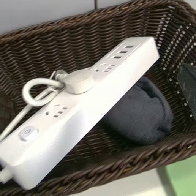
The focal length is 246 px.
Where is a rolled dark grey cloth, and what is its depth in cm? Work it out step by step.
Pixel: (141, 115)
Opposite edges: (124, 137), (163, 96)
Size in the image = √((163 − 124)² + (137 − 96)²) = 57 px
Actual size ≈ 7.0 cm
Depth = focal length × actual size ÷ size in the image = 246 × 7.0 ÷ 57 = 30.2 cm
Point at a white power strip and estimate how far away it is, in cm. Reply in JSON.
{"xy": [74, 110], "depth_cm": 24.5}
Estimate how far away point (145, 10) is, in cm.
32.7
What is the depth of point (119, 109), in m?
0.297
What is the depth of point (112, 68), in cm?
28.7
